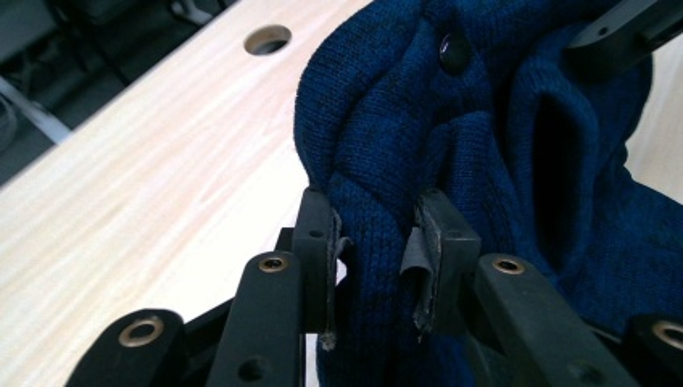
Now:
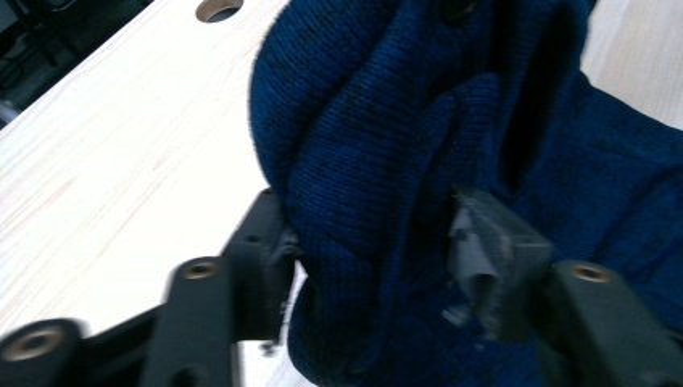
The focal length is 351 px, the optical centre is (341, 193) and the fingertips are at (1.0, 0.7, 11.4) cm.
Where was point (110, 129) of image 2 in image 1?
[159, 156]
